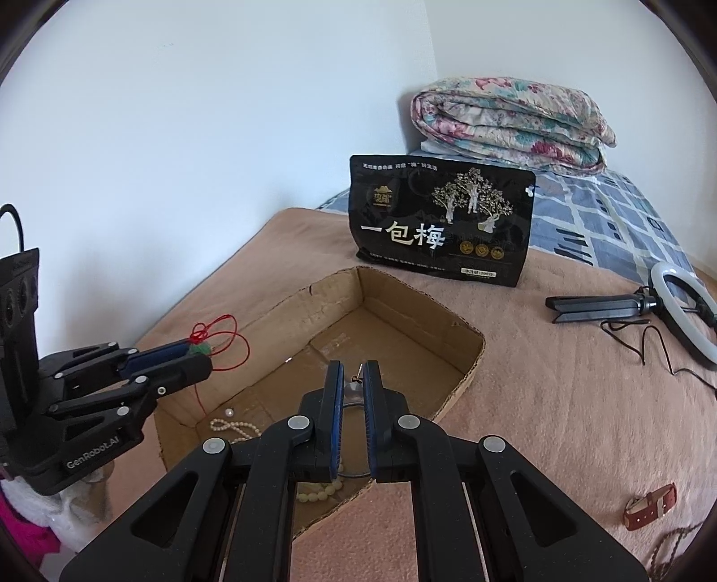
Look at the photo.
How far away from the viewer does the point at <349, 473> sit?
18.5 centimetres
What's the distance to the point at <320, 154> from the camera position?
60.0 centimetres
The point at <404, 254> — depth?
35.5 centimetres
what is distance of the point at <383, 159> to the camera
30.8 centimetres
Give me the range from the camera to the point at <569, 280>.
30.0 centimetres
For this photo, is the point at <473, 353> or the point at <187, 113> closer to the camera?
the point at <473, 353>
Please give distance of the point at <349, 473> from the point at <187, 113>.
52.9 centimetres
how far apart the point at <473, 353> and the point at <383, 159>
24.4 centimetres
